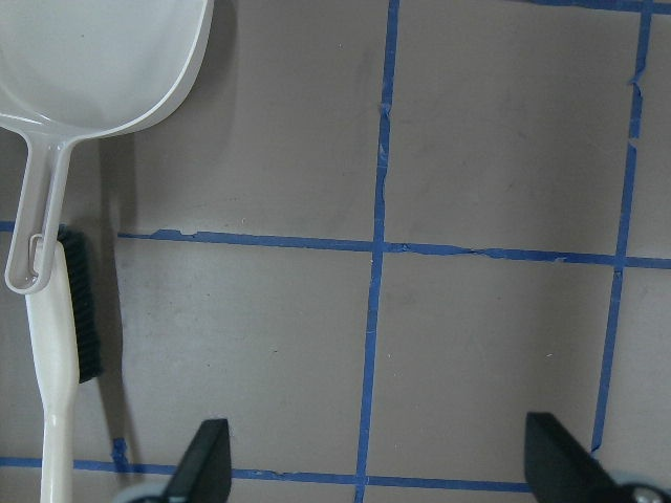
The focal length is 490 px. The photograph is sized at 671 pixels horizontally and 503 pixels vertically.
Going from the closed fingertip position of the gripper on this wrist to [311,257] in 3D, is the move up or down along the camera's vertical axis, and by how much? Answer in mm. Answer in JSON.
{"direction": "up", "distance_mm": 52}

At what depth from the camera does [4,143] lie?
0.456 metres

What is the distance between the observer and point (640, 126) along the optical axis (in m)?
0.457

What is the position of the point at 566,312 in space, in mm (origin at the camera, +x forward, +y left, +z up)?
(478, -225, -60)

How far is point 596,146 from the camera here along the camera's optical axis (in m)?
0.459

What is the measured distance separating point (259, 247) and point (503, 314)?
247mm

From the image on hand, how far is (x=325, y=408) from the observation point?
1.601 feet

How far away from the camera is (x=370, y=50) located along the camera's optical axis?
448 millimetres

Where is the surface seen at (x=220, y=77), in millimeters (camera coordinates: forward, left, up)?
(450, 108, 161)

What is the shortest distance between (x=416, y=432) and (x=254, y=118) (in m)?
0.346

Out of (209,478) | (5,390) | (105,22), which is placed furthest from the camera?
(5,390)

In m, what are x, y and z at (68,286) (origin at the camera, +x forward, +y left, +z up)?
(0.420, 0.232, -0.030)

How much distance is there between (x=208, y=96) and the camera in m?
0.452

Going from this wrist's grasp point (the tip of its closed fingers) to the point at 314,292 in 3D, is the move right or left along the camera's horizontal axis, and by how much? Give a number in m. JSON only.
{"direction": "left", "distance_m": 0.035}

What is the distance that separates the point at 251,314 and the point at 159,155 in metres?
0.174

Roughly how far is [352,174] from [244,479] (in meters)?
0.326

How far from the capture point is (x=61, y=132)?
408mm

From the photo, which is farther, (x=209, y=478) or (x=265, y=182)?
(x=265, y=182)

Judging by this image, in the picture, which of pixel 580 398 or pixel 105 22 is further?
pixel 580 398

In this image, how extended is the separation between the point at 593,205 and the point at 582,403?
0.199 m

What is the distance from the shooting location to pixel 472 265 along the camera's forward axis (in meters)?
0.472

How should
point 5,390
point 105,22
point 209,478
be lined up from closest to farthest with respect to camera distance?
point 209,478 → point 105,22 → point 5,390

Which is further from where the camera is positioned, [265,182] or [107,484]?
[107,484]

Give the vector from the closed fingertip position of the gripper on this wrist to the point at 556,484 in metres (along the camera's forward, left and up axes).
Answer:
(-0.036, -0.044, -0.002)

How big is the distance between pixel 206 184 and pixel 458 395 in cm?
32.2

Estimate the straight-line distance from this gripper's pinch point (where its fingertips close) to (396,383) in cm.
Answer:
33.7

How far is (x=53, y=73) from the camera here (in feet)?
1.465
